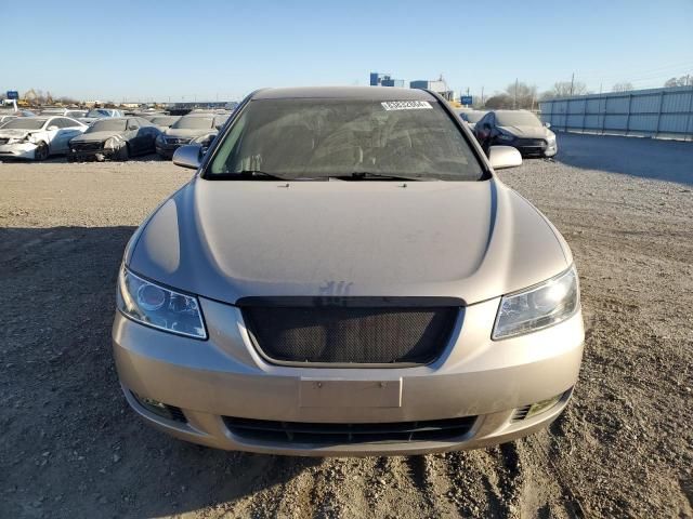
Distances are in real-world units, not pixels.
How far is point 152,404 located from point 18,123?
1977 cm

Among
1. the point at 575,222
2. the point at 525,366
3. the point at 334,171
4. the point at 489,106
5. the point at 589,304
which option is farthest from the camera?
the point at 489,106

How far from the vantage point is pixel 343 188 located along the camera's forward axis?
2936 millimetres

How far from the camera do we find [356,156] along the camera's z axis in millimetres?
3350

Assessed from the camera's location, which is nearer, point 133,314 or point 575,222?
point 133,314

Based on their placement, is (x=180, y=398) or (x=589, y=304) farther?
(x=589, y=304)

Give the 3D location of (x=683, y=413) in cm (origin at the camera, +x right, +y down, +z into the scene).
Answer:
(173, 79, 275)

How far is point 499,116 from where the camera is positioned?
17.6 meters

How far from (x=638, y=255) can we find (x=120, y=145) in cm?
1582

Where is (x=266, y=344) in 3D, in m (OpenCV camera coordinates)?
(-0.29, 0.31, 1.95)

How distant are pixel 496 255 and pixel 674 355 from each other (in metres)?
1.99

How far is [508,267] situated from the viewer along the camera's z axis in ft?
6.94

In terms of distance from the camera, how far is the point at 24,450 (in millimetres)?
2486

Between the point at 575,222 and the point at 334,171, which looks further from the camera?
the point at 575,222

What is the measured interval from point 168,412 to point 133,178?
1110 cm

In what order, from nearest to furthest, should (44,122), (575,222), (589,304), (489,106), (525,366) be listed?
(525,366)
(589,304)
(575,222)
(44,122)
(489,106)

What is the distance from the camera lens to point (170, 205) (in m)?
2.78

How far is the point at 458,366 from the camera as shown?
1.90m

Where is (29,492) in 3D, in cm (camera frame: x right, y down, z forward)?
(-132, 97, 223)

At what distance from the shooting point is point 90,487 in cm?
227

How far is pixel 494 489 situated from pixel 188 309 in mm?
1472

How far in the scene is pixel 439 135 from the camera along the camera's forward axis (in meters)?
3.49

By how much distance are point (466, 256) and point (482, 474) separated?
0.99 m
